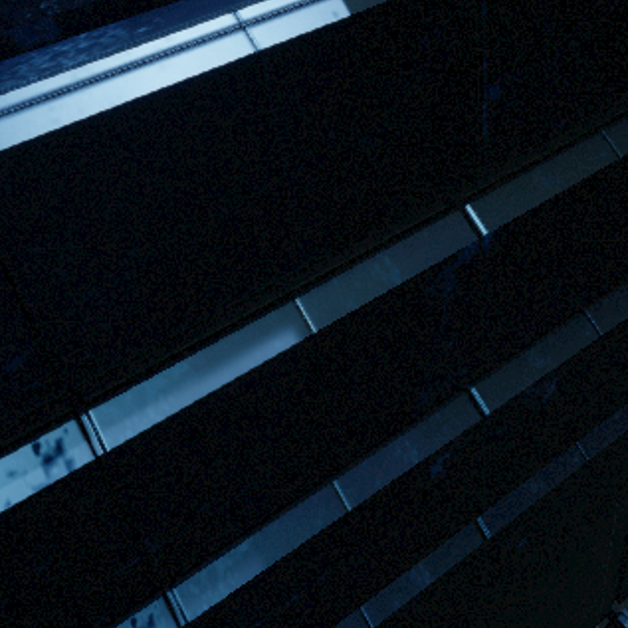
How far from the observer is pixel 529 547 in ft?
13.0

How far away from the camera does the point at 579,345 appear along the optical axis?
3.22 metres

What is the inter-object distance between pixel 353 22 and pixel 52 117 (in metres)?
0.83

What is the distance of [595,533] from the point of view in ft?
16.9

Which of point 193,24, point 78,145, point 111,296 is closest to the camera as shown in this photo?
point 78,145

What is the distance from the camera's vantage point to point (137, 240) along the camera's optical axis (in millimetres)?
1558

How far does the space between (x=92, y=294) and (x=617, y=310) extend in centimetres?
268

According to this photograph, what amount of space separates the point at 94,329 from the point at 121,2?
0.92 meters

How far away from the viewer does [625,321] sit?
11.0ft

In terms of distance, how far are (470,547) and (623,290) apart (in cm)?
150

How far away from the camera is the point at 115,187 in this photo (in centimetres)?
145

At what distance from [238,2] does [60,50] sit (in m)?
0.49

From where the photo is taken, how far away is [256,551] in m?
2.58

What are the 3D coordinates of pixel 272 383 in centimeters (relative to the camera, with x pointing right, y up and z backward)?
(-15, -21, -211)

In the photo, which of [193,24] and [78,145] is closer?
[78,145]

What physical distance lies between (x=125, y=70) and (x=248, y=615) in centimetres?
215

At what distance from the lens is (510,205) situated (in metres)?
2.44

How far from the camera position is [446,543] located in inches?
139

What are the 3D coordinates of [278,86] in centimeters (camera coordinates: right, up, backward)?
(-10, 59, -157)

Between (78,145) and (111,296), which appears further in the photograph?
(111,296)

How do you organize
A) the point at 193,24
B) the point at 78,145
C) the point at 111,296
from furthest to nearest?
the point at 111,296, the point at 193,24, the point at 78,145

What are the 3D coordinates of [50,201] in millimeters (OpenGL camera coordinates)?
(-610, 261, -1372)
